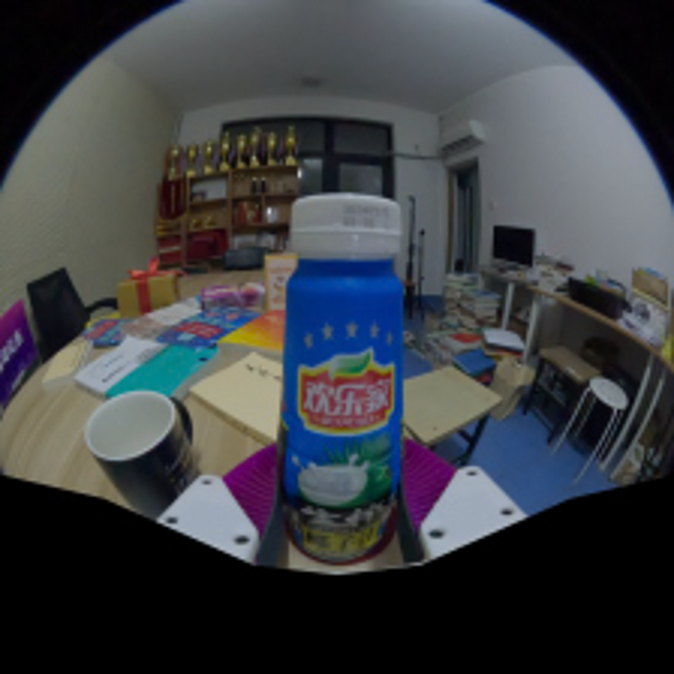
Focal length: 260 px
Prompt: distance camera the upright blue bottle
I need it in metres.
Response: around 0.09 metres

